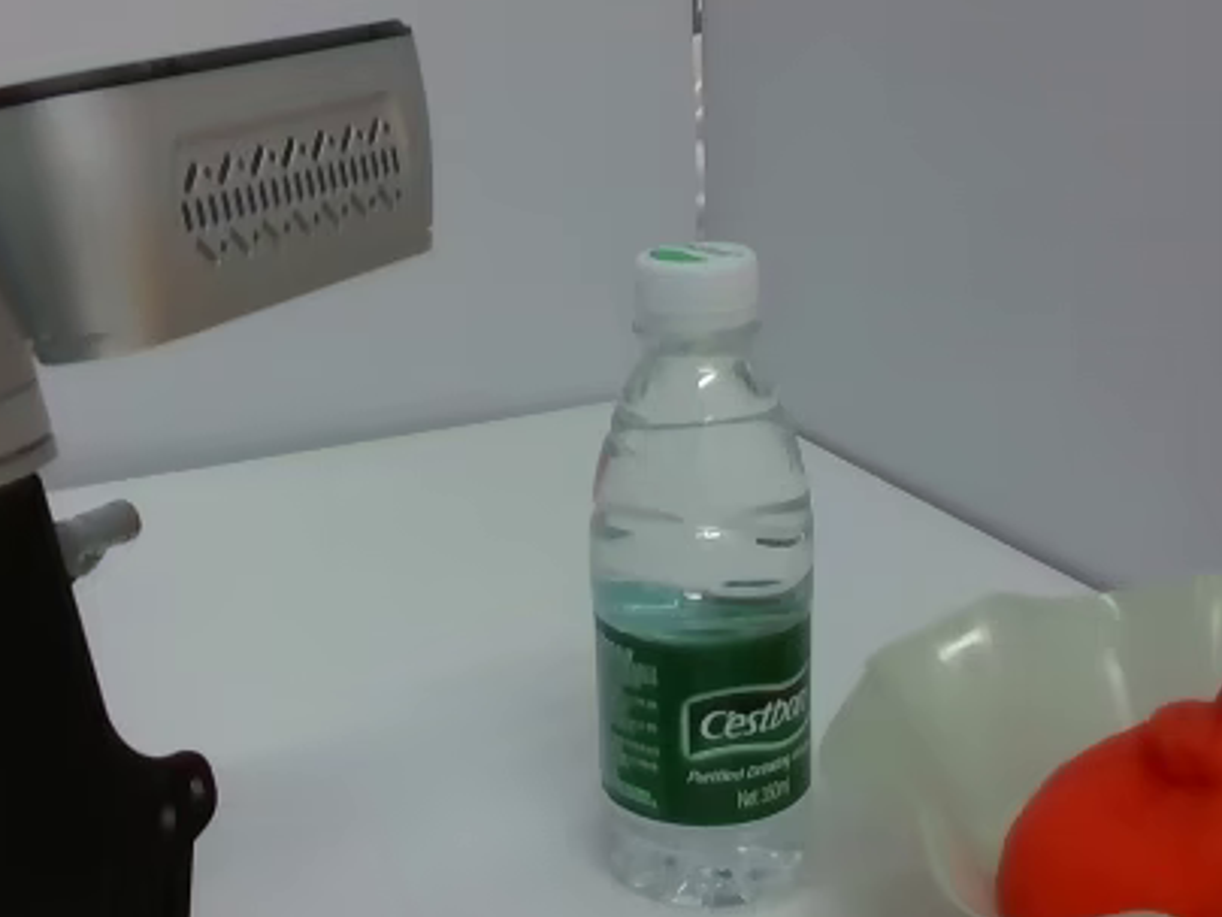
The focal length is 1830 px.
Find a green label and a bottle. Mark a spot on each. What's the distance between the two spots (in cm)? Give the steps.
Green label: pixel (706, 724), depth ≈ 47.8 cm
Bottle: pixel (700, 528), depth ≈ 46.6 cm
Gap across the image ≈ 5.2 cm
Depth gap = 47.8 - 46.6 = 1.2 cm
Total distance = sqrt(gap across the image^2 + depth gap^2) = sqrt(5.2^2 + 1.2^2) = 5.3 cm
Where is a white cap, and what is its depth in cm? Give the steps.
Pixel: (694, 285)
Opposite edges: (639, 285), (757, 285)
Size in pixels = 757 - 639 = 118 px
True size ≈ 2.9 cm
Distance = focal length * true size / size in pixels = 1830 * 2.9 / 118 = 45.0 cm
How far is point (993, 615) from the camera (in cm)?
55.0
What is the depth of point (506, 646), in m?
0.671
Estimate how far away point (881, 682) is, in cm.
51.6
